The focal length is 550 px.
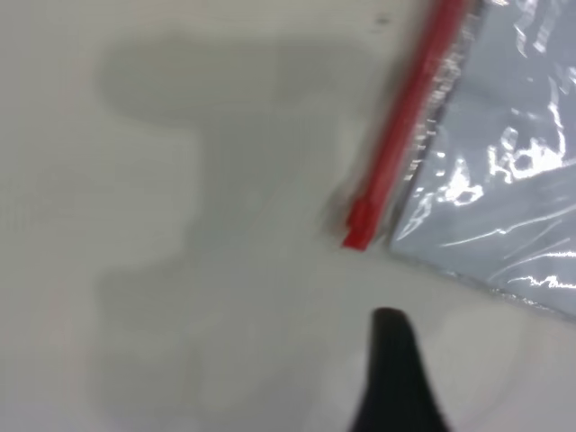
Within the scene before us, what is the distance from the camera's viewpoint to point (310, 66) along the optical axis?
0.628ft

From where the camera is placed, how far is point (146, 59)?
0.609 feet

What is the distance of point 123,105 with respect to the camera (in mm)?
188

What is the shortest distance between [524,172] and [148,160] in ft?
0.453

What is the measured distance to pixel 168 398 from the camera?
21.4 centimetres

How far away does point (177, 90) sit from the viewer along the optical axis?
189mm

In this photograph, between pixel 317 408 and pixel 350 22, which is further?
pixel 317 408

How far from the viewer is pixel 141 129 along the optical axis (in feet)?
0.625

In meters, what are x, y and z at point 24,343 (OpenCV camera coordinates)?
(-0.098, 0.044, 0.203)

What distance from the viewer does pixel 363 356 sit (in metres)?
0.220

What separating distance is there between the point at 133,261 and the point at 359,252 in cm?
8.3

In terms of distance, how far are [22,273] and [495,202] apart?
17.5cm

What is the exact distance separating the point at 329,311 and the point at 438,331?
0.151 ft

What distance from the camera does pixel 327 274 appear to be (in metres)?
0.210

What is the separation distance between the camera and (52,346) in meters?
0.204

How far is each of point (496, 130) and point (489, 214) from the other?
0.104ft

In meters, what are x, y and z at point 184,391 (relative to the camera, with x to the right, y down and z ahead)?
(-0.043, 0.065, 0.214)

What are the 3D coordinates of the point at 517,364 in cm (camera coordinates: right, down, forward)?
(9.2, 5.9, 23.1)

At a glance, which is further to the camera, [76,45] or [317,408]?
[317,408]

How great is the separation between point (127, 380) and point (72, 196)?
7.2cm
